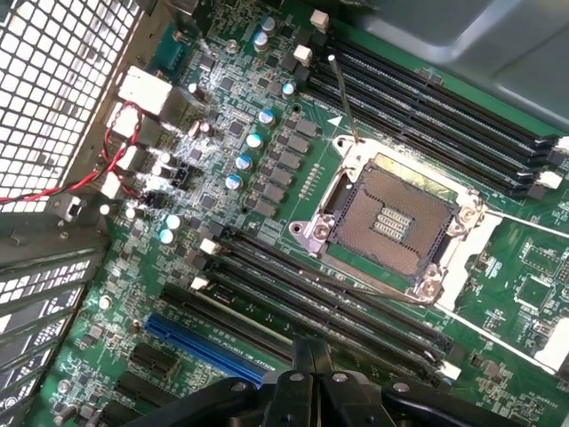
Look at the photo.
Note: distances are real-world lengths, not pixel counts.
What's the straight distance from pixel (140, 399) over to pixel (65, 33)? Reply in plain English. 194 millimetres or so.
which is deeper the bare CPU socket at (391, 218) or pixel (65, 33)
Reply in plain English. That would be the bare CPU socket at (391, 218).
Work out how far pixel (140, 399) is from the camera's viewpoint. Reply in plain English. The depth is 206 millimetres.
What's the range from the camera to pixel (103, 389)? Reply in plain English. That's 215 millimetres.
What's the distance from my viewpoint to pixel (336, 186)? Reply in plain English. Pixel (336, 186) sits about 206 millimetres away.
For this image, determine the depth of pixel (91, 357). Reply in plain English. 215 millimetres.
